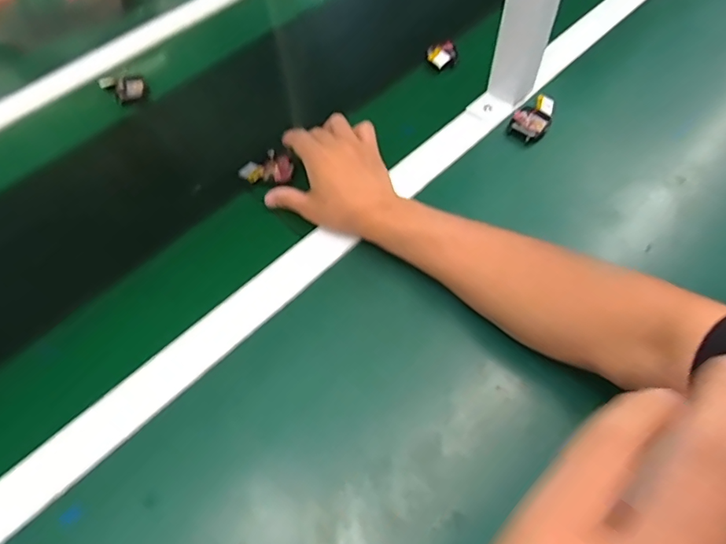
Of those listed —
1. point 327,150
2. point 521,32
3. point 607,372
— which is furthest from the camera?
point 521,32

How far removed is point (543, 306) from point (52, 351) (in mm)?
440

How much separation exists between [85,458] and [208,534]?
111mm

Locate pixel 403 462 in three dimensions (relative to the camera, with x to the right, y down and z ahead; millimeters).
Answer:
(31, 147, 378)

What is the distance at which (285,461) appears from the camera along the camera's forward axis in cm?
38.0

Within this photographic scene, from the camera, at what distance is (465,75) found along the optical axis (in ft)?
2.005

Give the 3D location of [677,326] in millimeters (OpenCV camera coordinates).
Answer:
(203, 35, 317)

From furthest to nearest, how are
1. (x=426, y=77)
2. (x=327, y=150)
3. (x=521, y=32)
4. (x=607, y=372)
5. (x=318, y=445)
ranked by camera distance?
1. (x=426, y=77)
2. (x=521, y=32)
3. (x=327, y=150)
4. (x=318, y=445)
5. (x=607, y=372)

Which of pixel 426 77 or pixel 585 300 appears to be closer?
pixel 585 300

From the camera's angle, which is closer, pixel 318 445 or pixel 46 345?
pixel 318 445

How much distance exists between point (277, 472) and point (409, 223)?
0.230 m

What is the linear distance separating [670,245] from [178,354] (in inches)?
18.70

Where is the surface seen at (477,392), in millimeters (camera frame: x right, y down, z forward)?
(93, 98, 400)

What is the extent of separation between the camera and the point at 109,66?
0.686 metres

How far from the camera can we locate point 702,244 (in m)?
0.477

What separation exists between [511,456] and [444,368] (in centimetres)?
8.3

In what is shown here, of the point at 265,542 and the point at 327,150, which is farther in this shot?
the point at 327,150

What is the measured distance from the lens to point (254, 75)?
1.168 meters

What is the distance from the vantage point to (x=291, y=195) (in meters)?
0.488

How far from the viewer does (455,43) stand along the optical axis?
0.621 metres

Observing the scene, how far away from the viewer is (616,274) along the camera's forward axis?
0.355 meters

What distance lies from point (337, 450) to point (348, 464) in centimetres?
1.4

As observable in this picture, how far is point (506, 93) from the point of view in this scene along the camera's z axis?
57.2cm
